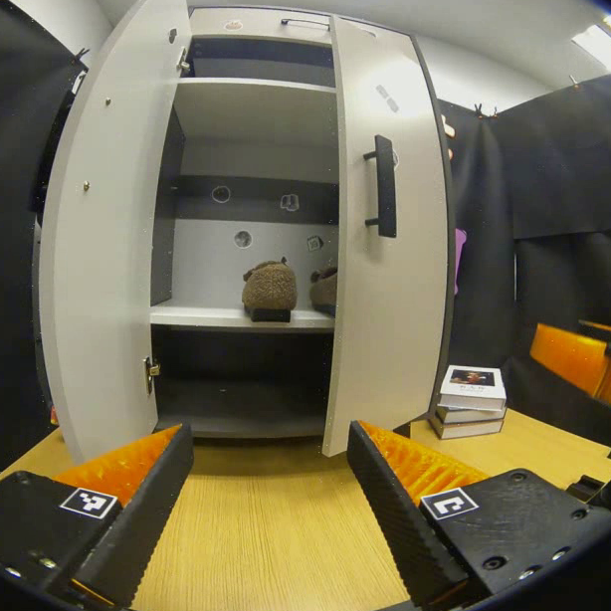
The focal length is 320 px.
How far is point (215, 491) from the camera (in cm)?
40.2
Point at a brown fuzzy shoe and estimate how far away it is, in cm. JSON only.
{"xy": [268, 280], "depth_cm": 40.5}
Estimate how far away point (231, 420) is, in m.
0.460
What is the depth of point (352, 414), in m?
0.279
